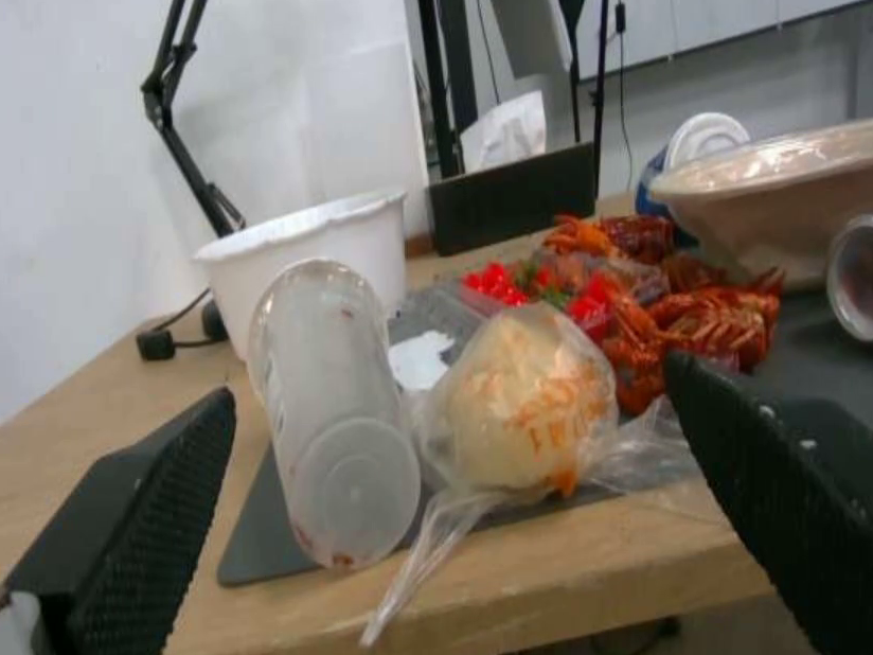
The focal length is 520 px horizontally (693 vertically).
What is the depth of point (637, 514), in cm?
21.1
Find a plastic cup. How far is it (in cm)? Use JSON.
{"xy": [322, 381], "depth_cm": 22.7}
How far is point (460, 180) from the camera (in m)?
0.687
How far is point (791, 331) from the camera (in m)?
0.304
